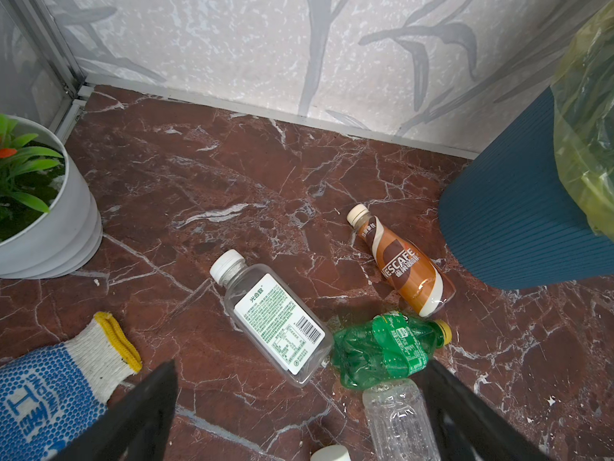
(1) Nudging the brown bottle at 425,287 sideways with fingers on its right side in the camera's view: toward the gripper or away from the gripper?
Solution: Toward the gripper
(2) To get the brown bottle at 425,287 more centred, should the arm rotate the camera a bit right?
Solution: Yes
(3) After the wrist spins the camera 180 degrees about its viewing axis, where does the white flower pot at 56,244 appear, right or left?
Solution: Right
